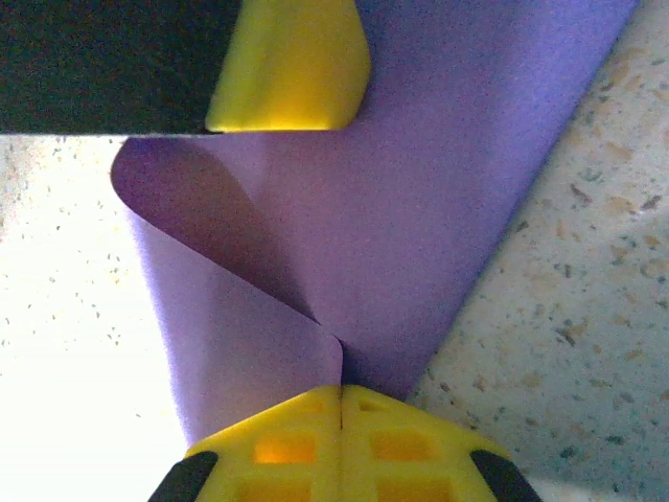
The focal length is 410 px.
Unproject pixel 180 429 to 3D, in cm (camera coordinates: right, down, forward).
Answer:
(-4.7, 5.3, 12.4)

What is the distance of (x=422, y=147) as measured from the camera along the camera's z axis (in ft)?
0.276

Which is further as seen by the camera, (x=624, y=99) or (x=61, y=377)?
(x=61, y=377)

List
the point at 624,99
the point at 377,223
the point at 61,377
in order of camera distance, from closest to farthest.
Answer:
the point at 624,99, the point at 377,223, the point at 61,377

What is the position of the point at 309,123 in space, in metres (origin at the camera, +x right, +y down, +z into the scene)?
(-0.005, -0.023, 0.073)

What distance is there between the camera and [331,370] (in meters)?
0.096

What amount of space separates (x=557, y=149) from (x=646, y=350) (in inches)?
1.50

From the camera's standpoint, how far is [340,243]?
94mm

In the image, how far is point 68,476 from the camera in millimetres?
154

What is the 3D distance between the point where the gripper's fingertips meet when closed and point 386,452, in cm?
2.2

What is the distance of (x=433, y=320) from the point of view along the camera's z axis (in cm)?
8.5

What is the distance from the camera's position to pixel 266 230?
0.339ft

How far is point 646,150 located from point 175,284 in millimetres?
116

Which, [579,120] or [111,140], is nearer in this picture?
[579,120]

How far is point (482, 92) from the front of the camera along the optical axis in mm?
79

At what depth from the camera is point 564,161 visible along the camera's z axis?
0.241 feet

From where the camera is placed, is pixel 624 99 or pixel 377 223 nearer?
pixel 624 99

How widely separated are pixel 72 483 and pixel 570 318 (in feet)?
0.588

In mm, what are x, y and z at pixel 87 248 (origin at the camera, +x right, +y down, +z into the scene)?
(-86, -2, 140)

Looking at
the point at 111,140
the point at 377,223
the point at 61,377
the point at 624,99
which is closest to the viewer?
the point at 624,99

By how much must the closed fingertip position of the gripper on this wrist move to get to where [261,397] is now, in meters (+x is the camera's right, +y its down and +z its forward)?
(-0.021, 0.003, 0.013)

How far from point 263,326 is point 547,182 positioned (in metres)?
0.072

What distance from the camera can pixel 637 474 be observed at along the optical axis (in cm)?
7.1

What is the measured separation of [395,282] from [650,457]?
54 millimetres

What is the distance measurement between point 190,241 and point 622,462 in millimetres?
110

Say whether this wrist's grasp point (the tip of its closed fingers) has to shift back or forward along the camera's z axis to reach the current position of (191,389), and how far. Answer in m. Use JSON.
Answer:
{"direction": "forward", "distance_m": 0.026}

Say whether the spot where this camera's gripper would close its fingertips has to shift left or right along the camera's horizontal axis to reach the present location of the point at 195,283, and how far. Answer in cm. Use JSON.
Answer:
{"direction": "left", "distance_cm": 4.1}
